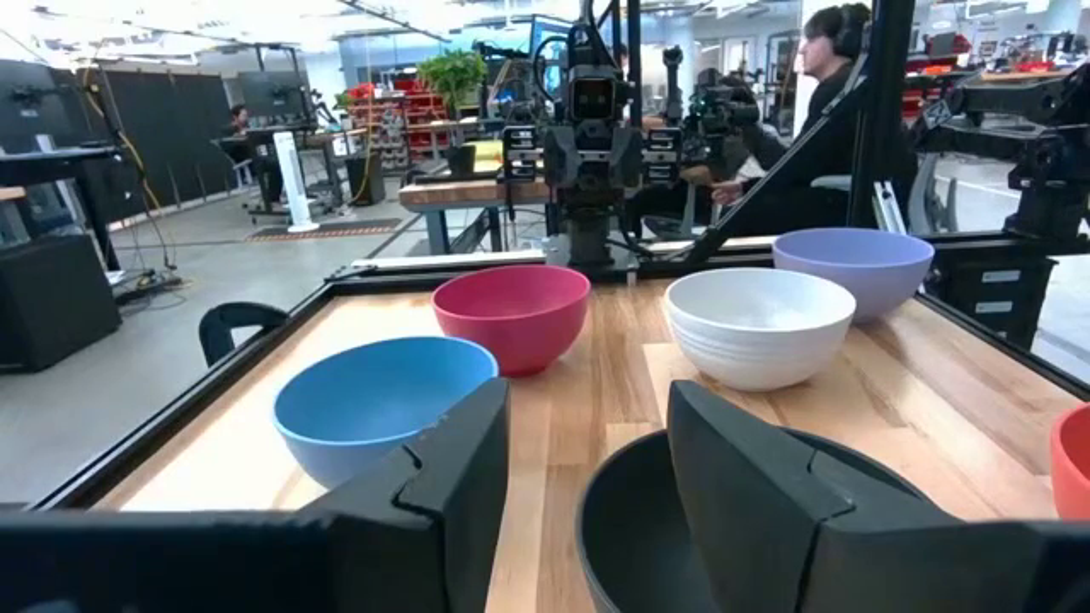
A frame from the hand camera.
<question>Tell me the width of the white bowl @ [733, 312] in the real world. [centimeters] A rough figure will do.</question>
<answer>13</answer>
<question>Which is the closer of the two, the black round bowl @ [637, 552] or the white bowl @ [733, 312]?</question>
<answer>black round bowl</answer>
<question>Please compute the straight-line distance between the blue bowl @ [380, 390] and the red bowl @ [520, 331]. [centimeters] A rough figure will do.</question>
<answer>12</answer>
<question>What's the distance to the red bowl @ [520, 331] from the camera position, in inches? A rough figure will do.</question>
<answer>18</answer>
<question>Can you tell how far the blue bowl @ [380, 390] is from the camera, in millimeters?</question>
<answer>429</answer>
